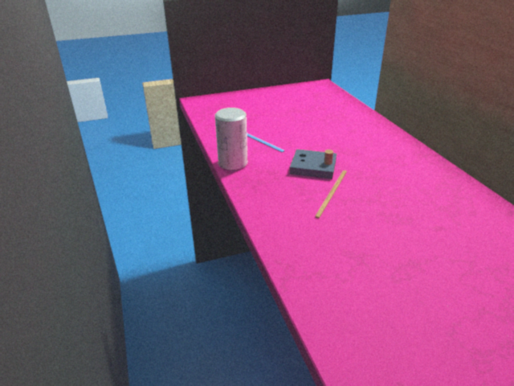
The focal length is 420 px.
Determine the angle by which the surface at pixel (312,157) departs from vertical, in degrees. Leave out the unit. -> 90
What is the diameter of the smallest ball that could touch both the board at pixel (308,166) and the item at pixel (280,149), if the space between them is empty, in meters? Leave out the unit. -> 0.034
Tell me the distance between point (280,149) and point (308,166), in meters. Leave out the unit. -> 0.121
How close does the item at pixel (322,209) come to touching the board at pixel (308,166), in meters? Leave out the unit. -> 0.011
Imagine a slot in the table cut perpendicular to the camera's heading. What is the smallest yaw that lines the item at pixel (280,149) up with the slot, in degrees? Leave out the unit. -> 46
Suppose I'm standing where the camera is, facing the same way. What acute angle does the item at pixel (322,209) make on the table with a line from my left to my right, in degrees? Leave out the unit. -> 64
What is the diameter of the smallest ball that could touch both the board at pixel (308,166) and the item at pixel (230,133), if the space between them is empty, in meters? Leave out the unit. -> 0.099
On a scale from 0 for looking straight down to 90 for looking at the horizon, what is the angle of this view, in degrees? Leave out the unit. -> 56
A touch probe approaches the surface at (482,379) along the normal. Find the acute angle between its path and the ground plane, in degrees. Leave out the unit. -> 90
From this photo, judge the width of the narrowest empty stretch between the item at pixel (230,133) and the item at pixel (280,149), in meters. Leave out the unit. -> 0.084
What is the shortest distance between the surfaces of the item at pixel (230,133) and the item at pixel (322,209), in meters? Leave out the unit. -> 0.200
